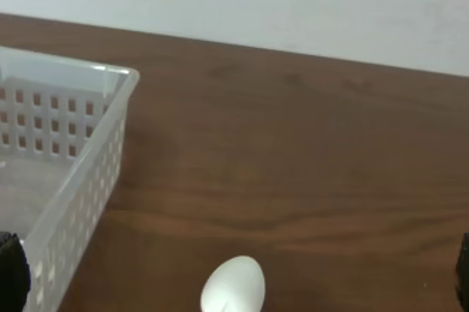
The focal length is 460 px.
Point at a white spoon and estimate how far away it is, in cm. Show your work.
Pixel: (232, 298)
Edge pixels: (201, 307), (262, 307)
Span in pixels = 262 - 201 = 61 px
Actual span ~ 3.7 cm
Depth = focal length * actual span / span in pixels = 460 * 3.7 / 61 = 27.9 cm
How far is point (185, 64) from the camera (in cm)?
56.2
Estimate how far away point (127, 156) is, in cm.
39.3
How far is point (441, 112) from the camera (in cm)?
54.5
